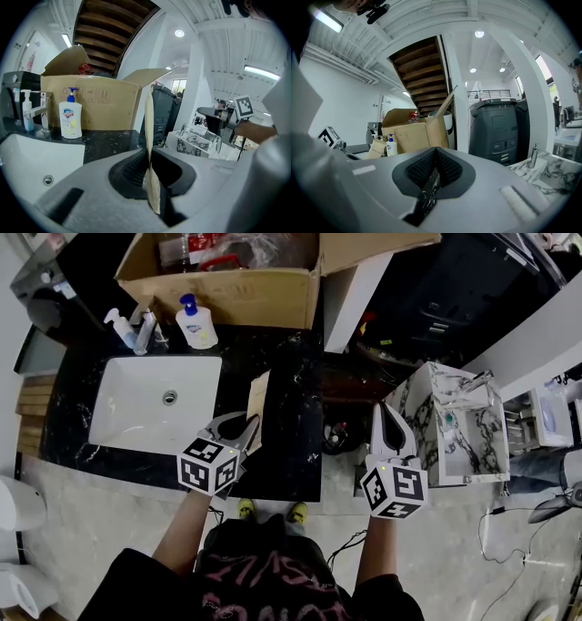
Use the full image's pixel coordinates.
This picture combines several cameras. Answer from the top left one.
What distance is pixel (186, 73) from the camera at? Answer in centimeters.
The depth is 449.3 centimeters.
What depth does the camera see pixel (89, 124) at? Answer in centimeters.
About 28.1 centimeters from the camera.
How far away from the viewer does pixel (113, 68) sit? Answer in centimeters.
About 158.9 centimeters.
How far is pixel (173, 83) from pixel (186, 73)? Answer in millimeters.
I get 1570 millimeters.
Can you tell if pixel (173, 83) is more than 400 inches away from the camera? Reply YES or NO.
NO
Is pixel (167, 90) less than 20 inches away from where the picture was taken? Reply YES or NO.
NO
